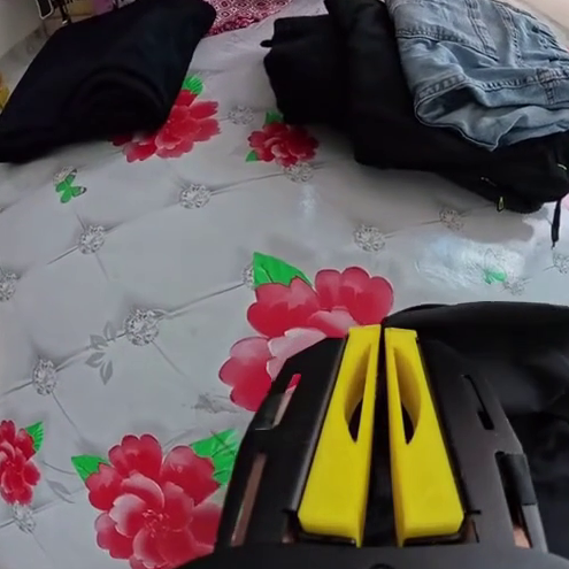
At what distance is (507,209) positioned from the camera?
0.379 meters

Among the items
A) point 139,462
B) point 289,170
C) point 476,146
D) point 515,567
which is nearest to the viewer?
point 515,567

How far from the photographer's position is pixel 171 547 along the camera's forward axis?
8.71 inches

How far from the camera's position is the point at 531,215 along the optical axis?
38.7cm

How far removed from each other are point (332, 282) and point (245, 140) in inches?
8.56

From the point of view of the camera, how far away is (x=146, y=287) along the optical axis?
31.8cm

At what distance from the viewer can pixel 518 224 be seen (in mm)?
377

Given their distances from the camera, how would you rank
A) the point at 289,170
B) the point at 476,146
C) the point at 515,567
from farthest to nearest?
the point at 289,170 > the point at 476,146 > the point at 515,567

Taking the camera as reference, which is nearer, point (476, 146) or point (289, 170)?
point (476, 146)

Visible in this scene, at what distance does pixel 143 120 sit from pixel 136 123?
0.012 meters

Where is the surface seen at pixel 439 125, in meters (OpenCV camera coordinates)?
(0.154, -0.178, 0.302)

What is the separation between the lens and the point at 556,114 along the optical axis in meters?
0.275

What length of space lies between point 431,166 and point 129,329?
0.358 m

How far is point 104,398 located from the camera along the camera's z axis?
0.277 metres

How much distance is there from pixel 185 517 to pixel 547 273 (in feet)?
1.714

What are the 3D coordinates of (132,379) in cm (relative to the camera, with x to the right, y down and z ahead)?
(-14.5, 8.1, 28.4)

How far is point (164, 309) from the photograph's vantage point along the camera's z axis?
1.015 ft

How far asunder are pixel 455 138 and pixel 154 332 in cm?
36.3

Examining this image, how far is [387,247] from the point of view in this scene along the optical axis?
0.344 m

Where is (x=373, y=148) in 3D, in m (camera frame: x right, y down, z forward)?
(0.089, -0.152, 0.336)

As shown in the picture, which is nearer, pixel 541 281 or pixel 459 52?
pixel 459 52

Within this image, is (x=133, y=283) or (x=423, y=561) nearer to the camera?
(x=423, y=561)

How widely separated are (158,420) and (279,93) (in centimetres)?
36.2
